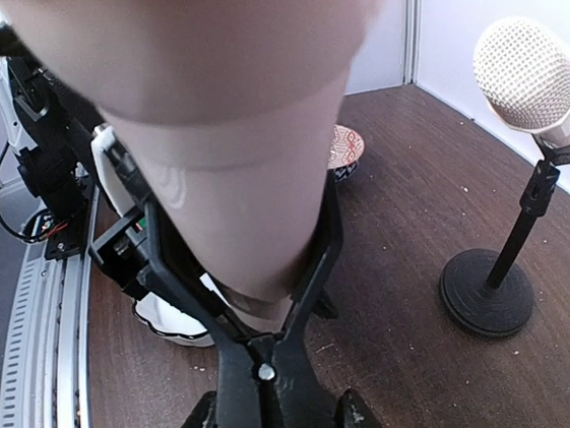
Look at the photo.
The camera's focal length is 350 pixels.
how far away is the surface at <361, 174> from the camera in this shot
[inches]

19.5 in

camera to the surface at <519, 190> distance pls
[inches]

17.4 in

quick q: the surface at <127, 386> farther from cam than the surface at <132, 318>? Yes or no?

no

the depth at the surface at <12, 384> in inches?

10.7 in

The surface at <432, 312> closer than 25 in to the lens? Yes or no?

yes

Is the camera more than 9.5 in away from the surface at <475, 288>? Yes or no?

yes

